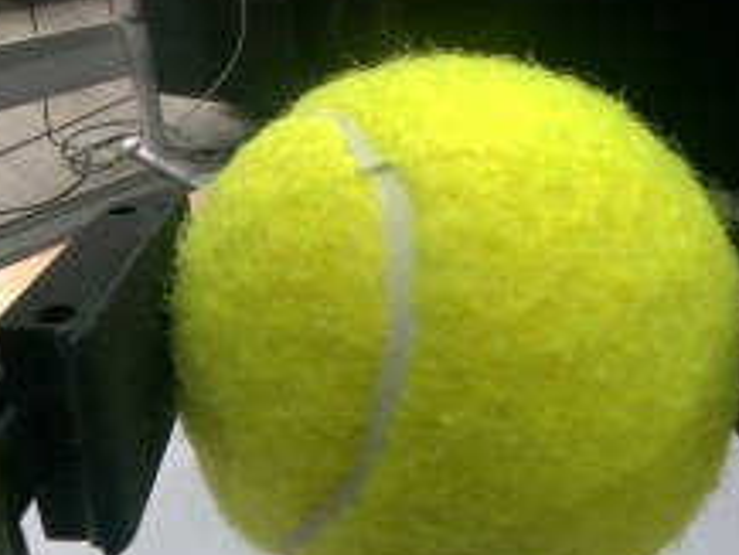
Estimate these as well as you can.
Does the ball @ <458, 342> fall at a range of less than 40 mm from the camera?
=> no
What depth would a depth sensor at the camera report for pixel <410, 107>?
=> 63 mm.
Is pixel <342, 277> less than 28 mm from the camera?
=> no
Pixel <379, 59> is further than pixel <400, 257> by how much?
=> Pixel <379, 59> sits 1607 mm further back.
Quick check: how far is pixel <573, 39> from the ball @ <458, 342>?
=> 1437 mm
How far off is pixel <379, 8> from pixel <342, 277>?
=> About 1639 mm apart.
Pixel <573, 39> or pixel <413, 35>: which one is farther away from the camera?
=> Pixel <413, 35>, I'd say.
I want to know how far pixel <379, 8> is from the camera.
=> Estimated at 1594 mm.
